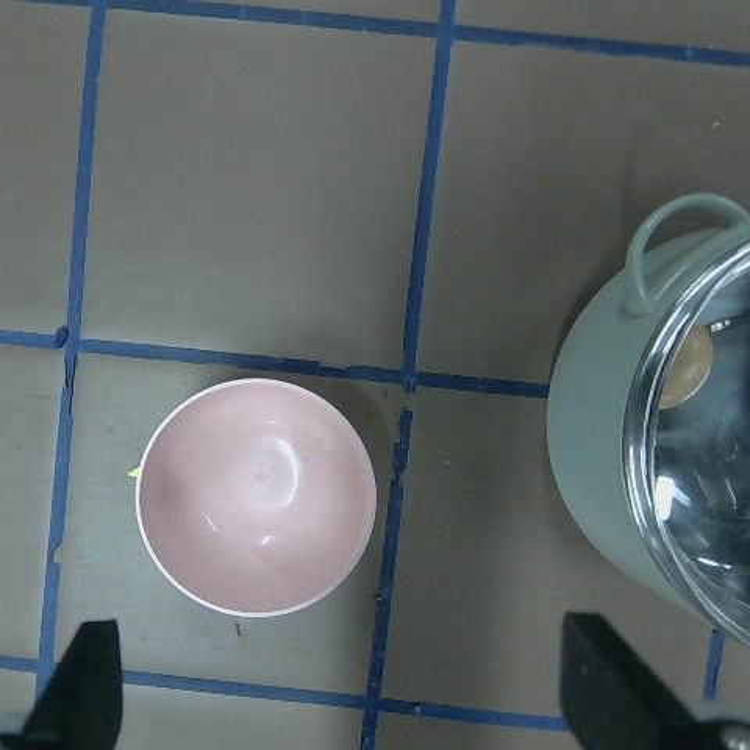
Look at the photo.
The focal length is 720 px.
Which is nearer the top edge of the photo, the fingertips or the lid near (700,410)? the lid near (700,410)
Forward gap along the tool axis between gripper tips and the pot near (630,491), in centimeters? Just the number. 22.3
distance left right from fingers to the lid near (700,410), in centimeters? 25.9 right
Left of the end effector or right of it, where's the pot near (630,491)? right
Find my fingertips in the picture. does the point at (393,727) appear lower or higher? lower
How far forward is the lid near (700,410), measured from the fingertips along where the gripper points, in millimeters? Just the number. 307
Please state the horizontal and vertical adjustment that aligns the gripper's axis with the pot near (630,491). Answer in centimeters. 17.5 right and 2.7 down
